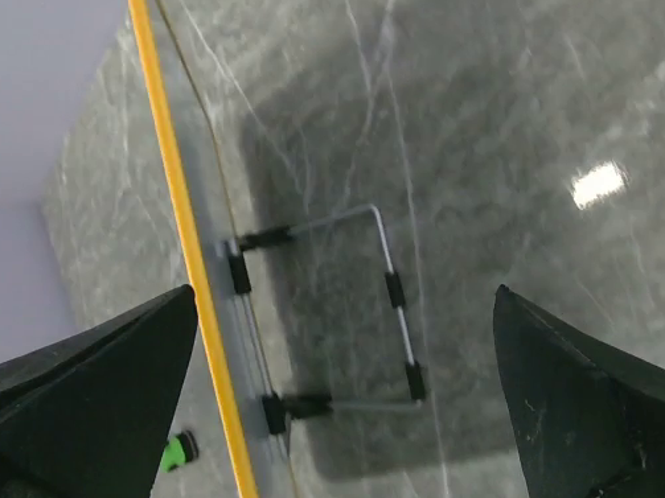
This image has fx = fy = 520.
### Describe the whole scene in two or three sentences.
A grey, marble-patterned surface with pale veins fills most of the view, and a rectangular metal wire frame with black sleeves or wrappings lies on it beside a long yellow-orange strip. A small green and black object sits at the lower left, partly hidden by a dark gripper finger. A second dark finger reaches in from the right, and a pale purplish-grey area shows at the upper left.

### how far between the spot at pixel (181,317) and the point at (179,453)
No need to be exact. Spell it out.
twenty-two inches

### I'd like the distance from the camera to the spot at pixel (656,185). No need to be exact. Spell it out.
ten inches

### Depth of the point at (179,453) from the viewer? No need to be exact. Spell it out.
twenty-five inches

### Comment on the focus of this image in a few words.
Soft and slightly blurry.

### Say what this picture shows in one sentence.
A gripper's two dark fingers are held over a grey marbled surface where a bent metal wire frame with black sections lies next to a yellow-orange strip.

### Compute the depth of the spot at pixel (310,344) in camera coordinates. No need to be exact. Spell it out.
eighteen inches

